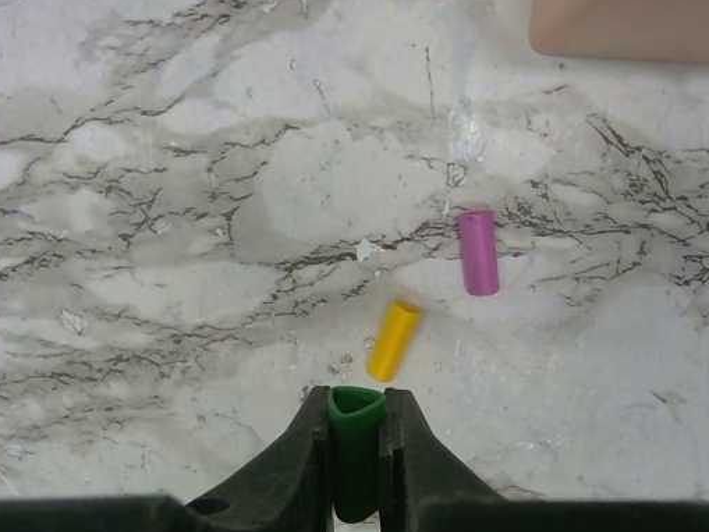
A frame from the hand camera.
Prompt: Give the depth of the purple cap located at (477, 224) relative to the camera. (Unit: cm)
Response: Approx. 19.5 cm.

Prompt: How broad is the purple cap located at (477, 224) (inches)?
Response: Approx. 0.5 in.

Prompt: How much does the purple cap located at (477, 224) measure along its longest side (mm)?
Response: Approx. 30 mm.

